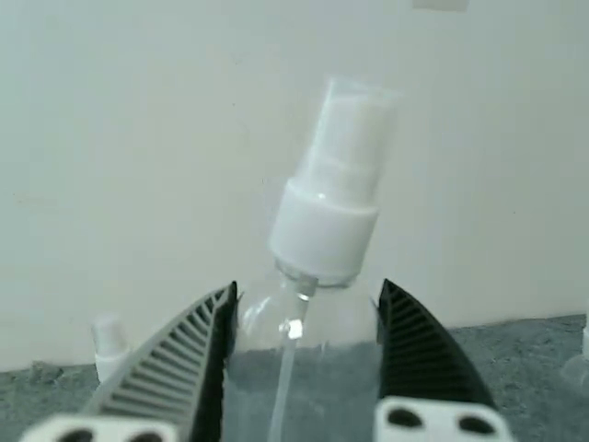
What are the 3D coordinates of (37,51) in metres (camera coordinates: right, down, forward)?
(-0.179, -0.120, 0.302)

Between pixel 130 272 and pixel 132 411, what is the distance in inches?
13.19

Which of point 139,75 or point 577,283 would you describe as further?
point 577,283

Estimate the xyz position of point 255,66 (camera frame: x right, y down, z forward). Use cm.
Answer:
(-2.3, -11.5, 32.0)

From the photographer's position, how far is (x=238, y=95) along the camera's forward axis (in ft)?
1.08

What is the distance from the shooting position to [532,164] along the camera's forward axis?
39.6cm

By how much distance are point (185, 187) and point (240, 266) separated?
3.71 inches

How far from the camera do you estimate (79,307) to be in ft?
1.30

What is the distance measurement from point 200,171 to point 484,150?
25.6 centimetres

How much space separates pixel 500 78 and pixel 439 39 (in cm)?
6.7

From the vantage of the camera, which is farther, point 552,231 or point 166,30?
point 552,231

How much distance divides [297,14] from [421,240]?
237 mm

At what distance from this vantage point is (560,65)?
0.35m

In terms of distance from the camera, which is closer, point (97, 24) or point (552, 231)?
point (97, 24)

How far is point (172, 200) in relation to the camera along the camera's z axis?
0.36 meters

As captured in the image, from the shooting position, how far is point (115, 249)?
1.239 feet

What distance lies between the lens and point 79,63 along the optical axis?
306mm

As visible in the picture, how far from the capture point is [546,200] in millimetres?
417

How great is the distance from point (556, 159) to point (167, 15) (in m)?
0.37

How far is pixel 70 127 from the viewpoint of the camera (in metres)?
0.33

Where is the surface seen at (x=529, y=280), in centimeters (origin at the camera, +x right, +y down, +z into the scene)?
(26.6, 6.9, 45.7)
